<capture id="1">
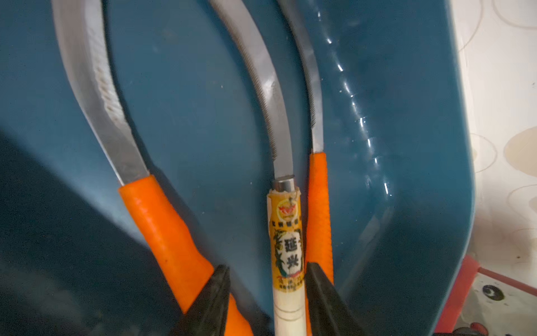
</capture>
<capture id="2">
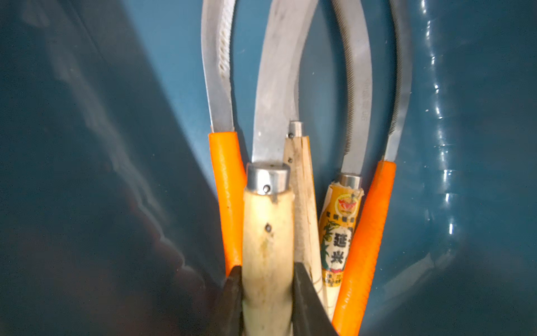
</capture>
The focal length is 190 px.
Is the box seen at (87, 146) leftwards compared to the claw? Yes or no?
yes
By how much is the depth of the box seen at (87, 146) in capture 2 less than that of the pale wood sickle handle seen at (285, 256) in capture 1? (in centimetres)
3.7cm
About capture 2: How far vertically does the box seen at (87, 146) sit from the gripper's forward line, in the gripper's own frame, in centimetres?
up: 5.8cm
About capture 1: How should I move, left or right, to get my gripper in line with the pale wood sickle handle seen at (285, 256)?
right
